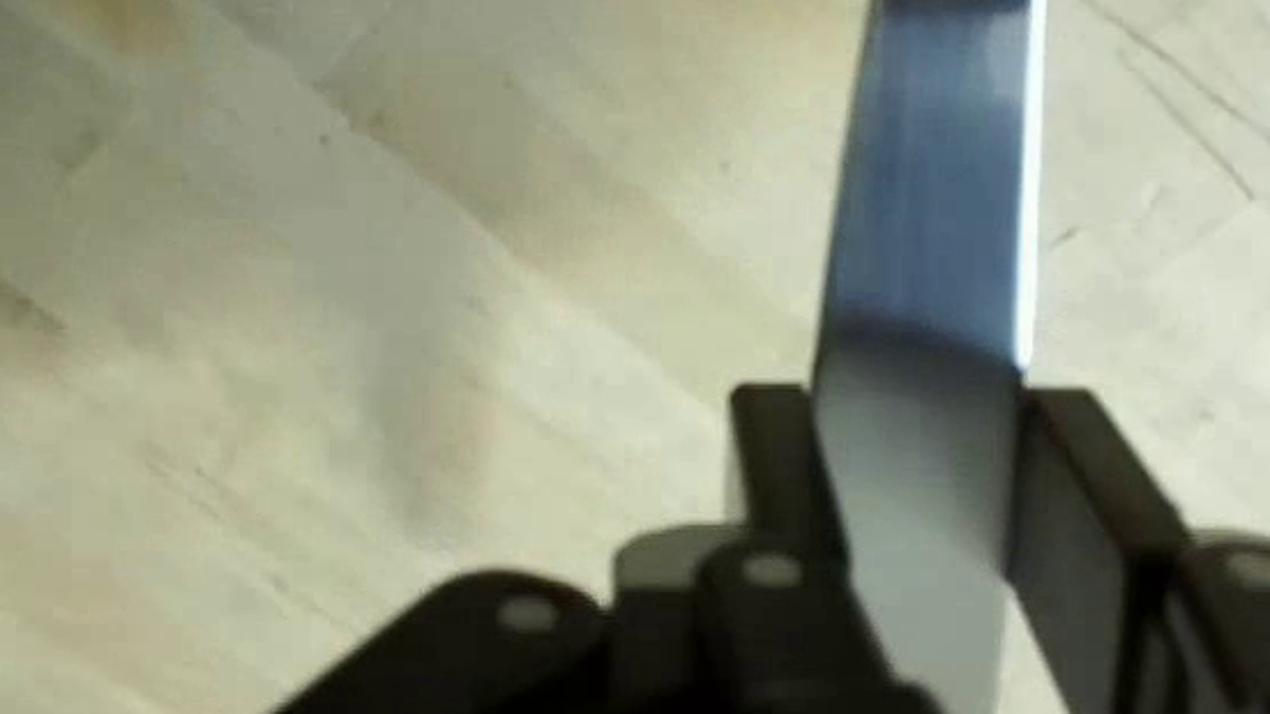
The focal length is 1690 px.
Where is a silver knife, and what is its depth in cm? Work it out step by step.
Pixel: (950, 153)
Opposite edges: (852, 114), (1043, 130)
Size in pixels = √((1043 - 852)² + (130 - 114)²) = 192 px
Real size ≈ 1.7 cm
Depth = focal length · real size / size in pixels = 1690 · 1.7 / 192 = 15.0 cm
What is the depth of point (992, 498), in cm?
16.6
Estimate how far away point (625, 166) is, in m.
0.272
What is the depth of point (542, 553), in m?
0.320
